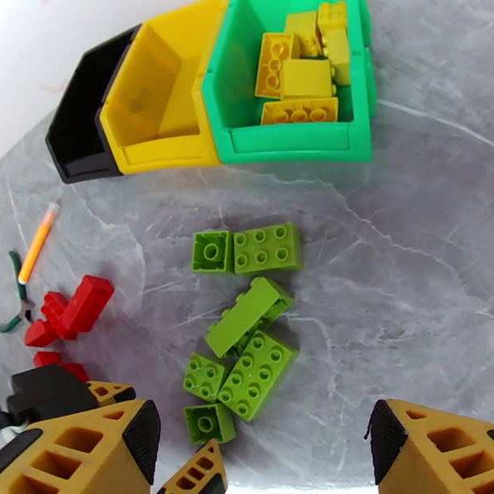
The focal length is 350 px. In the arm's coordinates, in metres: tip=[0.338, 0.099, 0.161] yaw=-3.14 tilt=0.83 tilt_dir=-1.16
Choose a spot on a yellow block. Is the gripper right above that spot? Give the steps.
Yellow block: at (292, 110)
Spot straight below the gripper: (352, 371)
Error right in the image ≈ -0.031 m
Error up in the image ≈ 0.205 m
Image right, in the arm's axes = (cos(yaw), sin(yaw)) = (cos(-3.14), sin(-3.14)) = (-1.000, -0.002)
Image up, in the arm's axes = (-sin(yaw), cos(yaw)) = (0.002, -1.000)
Move = error right * image right + error up * image up = -0.031 * (-1.000, -0.002) + 0.205 * (0.002, -1.000) = (0.031, -0.205) m
Goal = tip + move = (0.338, 0.099) + (0.031, -0.205) = (0.369, -0.106) m
Length of the move = sqrt(0.031^2 + (-0.205)^2) = 0.207 m
Lined up (within 0.02 m)? 0.207 >= 0.02, so no
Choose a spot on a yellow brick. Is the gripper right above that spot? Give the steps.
Yellow brick: at (335, 41)
Spot straight below the gripper: (352, 371)
Error right in the image ≈ 0.018 m, after correcting for the viewing angle (in raw pixels, the point is left of the landing spot)
Error up in the image ≈ 0.261 m
Image right, in the arm's axes = (cos(yaw), sin(yaw)) = (cos(-3.14), sin(-3.14)) = (-1.000, -0.002)
Image up, in the arm's axes = (-sin(yaw), cos(yaw)) = (0.002, -1.000)
Move = error right * image right + error up * image up = 0.018 * (-1.000, -0.002) + 0.261 * (0.002, -1.000) = (-0.017, -0.261) m
Goal = tip + move = (0.338, 0.099) + (-0.017, -0.261) = (0.321, -0.162) m
Length of the move = sqrt((-0.017)^2 + (-0.261)^2) = 0.262 m
Lined up (within 0.02 m)? 0.262 >= 0.02, so no
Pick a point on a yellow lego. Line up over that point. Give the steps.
Yellow lego: at (280, 47)
Spot straight below the gripper: (352, 371)
Error right in the image ≈ -0.032 m
Error up in the image ≈ 0.271 m
Image right, in the arm's axes = (cos(yaw), sin(yaw)) = (cos(-3.14), sin(-3.14)) = (-1.000, -0.002)
Image up, in the arm's axes = (-sin(yaw), cos(yaw)) = (0.002, -1.000)
Move = error right * image right + error up * image up = -0.032 * (-1.000, -0.002) + 0.271 * (0.002, -1.000) = (0.033, -0.271) m
Goal = tip + move = (0.338, 0.099) + (0.033, -0.271) = (0.371, -0.172) m
Length of the move = sqrt(0.033^2 + (-0.271)^2) = 0.273 m
Lined up before moving (within 0.02 m)? 0.273 >= 0.02, so no
